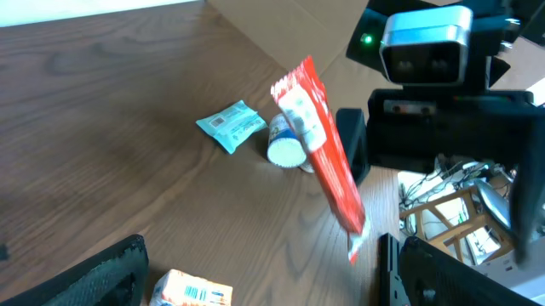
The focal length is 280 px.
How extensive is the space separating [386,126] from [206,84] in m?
0.447

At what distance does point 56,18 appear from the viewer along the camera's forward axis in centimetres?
45.8

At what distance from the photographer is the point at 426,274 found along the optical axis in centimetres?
7.9

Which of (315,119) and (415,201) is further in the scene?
(415,201)

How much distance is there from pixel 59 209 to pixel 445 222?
229.3cm

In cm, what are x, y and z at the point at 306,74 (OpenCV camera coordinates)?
(1.6, -4.0, 13.9)

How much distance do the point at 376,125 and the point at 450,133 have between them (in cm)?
5.3

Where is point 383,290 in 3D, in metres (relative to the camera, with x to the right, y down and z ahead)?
(0.200, 0.252, 0.504)

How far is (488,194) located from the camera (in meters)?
1.607

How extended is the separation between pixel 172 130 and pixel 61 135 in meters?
0.151

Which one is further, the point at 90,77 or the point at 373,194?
the point at 373,194

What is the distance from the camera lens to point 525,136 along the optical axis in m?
0.168

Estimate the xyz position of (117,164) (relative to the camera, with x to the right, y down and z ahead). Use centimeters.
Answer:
(-21.1, 1.5, 37.1)

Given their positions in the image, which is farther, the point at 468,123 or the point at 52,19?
the point at 52,19

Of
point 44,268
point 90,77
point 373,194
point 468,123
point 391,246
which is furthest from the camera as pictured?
point 373,194

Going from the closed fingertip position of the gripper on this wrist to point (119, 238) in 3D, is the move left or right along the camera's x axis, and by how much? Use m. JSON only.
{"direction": "left", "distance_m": 0.180}

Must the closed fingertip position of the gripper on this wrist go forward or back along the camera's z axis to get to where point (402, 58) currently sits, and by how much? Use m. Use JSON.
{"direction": "forward", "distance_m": 0.070}

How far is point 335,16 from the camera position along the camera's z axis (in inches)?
29.15

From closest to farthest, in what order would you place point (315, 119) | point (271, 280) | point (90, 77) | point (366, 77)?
point (315, 119) → point (271, 280) → point (90, 77) → point (366, 77)

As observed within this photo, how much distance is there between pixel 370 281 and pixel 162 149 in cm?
44.0

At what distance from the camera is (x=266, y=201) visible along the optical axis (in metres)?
0.487

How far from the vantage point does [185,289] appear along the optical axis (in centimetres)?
27.7

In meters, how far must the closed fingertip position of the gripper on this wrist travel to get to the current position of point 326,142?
0.075

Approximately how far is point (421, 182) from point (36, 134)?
2.883 meters

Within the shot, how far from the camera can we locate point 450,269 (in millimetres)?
69

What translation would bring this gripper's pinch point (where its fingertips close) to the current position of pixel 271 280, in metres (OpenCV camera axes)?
(-0.004, 0.151, 0.305)

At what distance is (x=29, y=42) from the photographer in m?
0.406
